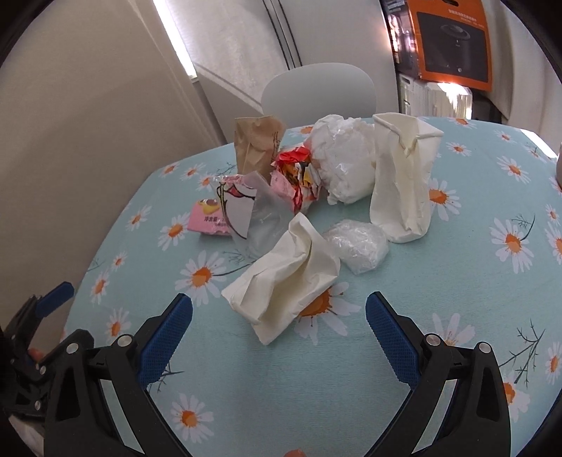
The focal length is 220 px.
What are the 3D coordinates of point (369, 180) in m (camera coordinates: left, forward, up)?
(-0.076, 0.159, 0.044)

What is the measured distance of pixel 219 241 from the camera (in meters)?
0.22

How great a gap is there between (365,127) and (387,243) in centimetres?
9.2

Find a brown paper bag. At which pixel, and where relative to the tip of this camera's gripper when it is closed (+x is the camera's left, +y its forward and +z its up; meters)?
(255, 144), offset (0.020, 0.059, 0.120)

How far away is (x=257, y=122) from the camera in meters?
0.18

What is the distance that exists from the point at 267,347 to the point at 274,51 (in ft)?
3.70

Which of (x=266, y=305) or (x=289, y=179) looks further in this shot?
(x=289, y=179)

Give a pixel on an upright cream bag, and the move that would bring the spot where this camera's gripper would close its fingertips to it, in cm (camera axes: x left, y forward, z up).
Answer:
(404,183), offset (-9.2, 0.4, 7.4)

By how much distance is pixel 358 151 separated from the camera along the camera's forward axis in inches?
5.91

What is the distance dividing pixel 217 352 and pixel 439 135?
23.1 centimetres

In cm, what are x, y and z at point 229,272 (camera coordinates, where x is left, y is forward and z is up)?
(4.1, 18.9, -3.4)

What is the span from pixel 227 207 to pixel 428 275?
6.42 inches

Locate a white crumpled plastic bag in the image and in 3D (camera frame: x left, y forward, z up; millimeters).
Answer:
(346, 162), at (-55, 157, 57)

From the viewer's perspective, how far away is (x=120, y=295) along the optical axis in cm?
21.3

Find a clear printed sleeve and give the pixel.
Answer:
[246, 211]

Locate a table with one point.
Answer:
(468, 298)

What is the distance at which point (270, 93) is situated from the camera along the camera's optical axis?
63.3cm

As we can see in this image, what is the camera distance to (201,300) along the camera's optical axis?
0.18 meters

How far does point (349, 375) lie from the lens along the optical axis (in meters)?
0.11

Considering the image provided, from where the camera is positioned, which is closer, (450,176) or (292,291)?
(292,291)

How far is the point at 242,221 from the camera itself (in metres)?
0.16

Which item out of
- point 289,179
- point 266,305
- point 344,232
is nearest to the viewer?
point 266,305

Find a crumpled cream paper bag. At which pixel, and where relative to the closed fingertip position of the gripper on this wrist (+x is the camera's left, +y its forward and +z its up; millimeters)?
(285,281), offset (-4, -2, 9)
